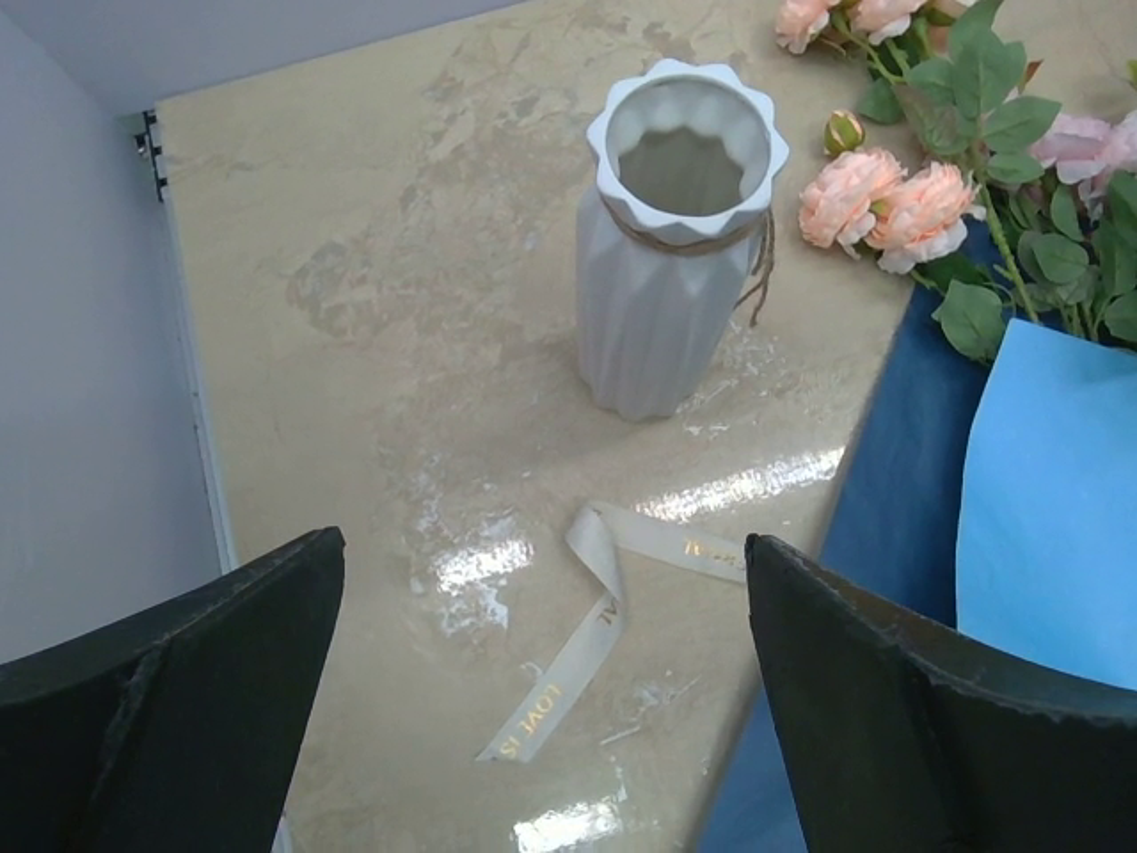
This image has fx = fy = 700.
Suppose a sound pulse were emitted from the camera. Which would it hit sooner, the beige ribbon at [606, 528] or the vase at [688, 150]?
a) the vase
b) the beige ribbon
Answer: a) the vase
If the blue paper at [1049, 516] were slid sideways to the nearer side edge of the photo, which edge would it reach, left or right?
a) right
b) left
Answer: a) right
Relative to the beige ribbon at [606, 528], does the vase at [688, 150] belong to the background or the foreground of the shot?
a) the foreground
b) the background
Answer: a) the foreground
